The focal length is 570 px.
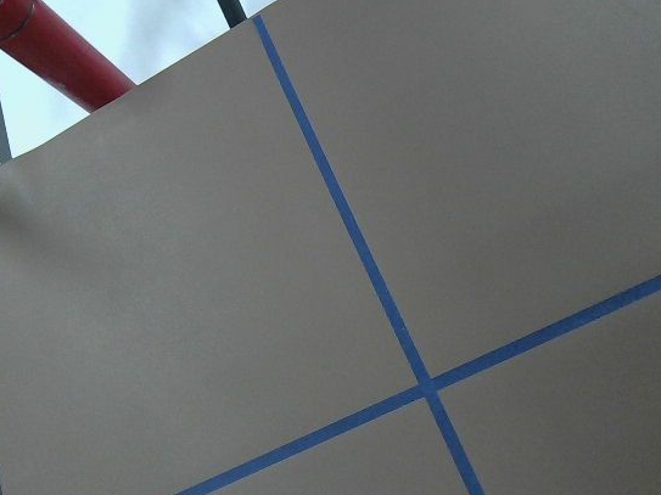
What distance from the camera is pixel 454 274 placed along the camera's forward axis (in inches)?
17.61

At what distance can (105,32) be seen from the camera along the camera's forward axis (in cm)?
76.1

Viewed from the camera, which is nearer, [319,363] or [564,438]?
[564,438]

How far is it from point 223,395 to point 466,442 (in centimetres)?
20.1

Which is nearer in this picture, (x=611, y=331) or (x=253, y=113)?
(x=611, y=331)

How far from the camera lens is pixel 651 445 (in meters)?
0.38

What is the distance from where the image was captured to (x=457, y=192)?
0.46 metres

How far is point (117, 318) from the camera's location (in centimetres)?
52.7

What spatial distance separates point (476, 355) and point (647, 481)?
134 mm

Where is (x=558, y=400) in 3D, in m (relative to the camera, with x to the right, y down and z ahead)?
(0.161, 0.109, 0.403)

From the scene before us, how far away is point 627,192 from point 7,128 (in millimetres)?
765

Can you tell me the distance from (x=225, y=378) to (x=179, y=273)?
109 millimetres

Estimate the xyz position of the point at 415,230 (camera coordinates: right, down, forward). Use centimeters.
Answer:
(7.0, -1.4, 46.6)

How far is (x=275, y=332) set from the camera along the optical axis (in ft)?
1.57

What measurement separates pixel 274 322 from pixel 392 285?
0.11 meters

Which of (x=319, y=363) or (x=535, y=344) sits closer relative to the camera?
(x=535, y=344)

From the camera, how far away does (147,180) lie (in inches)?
21.96

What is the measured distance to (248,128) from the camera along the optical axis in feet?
1.77

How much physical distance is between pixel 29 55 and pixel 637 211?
22.49 inches

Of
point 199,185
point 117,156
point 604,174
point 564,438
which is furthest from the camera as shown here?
point 117,156

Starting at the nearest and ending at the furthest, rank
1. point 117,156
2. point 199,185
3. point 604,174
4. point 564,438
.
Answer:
point 564,438
point 604,174
point 199,185
point 117,156

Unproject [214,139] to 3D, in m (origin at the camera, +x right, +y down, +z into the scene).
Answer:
(-0.112, -0.105, 0.548)

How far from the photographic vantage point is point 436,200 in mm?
468
